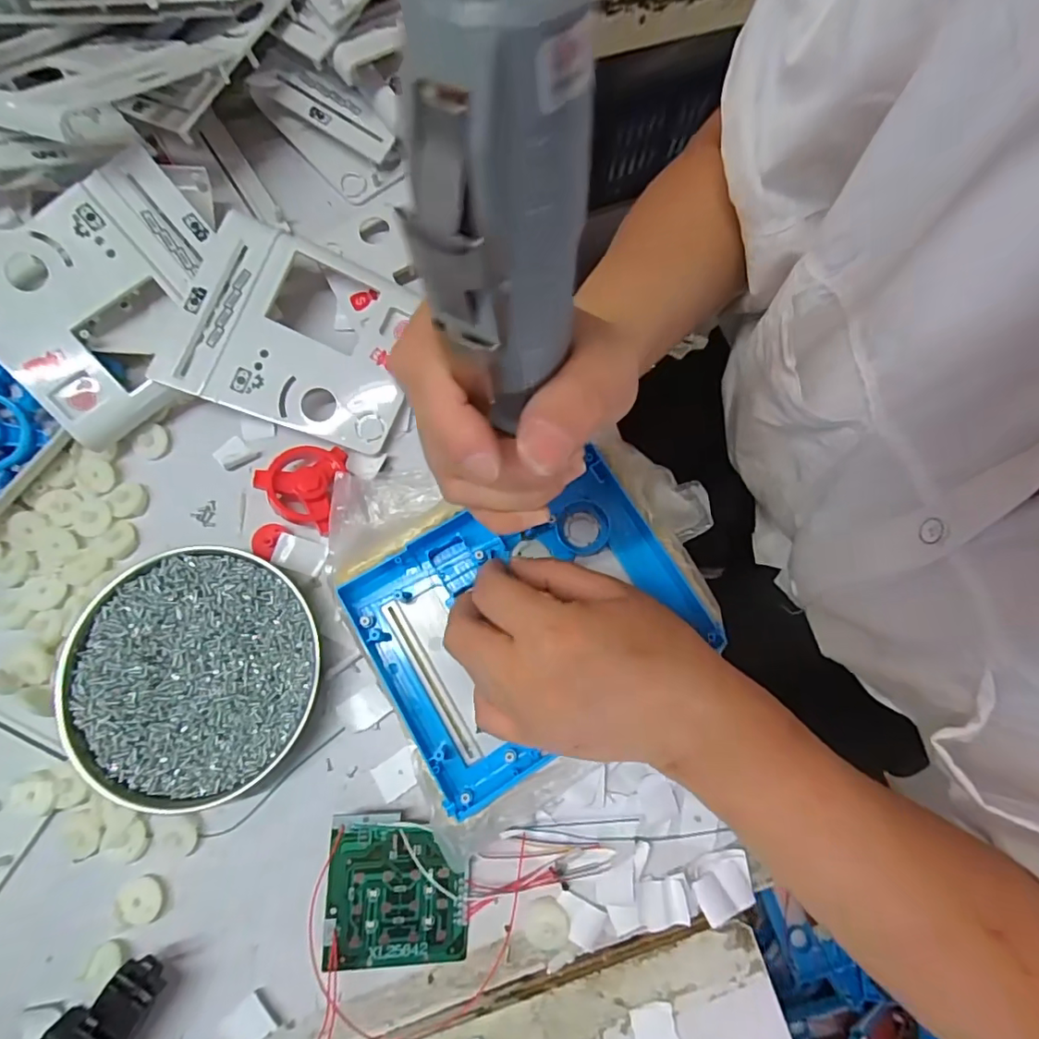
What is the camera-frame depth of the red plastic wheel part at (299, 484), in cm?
33.2
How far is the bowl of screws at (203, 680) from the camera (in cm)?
30.3
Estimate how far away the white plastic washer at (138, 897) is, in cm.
28.1
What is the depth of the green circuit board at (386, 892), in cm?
28.2
